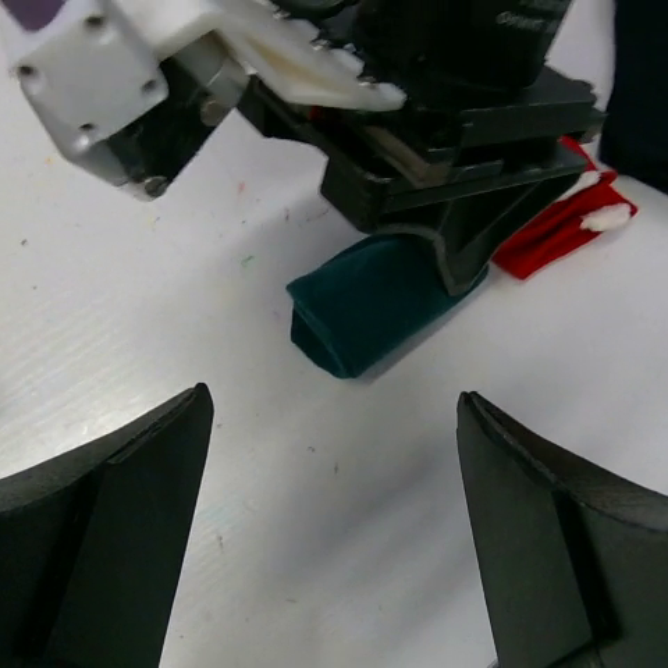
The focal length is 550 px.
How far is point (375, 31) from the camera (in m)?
0.143
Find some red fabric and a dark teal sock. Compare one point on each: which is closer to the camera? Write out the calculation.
Red fabric: at (555, 233), depth ≈ 26.6 cm
Dark teal sock: at (376, 292), depth ≈ 23.1 cm
Depths: 23.1 < 26.6
Closer: dark teal sock
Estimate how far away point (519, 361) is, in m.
0.270
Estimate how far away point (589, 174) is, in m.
0.259
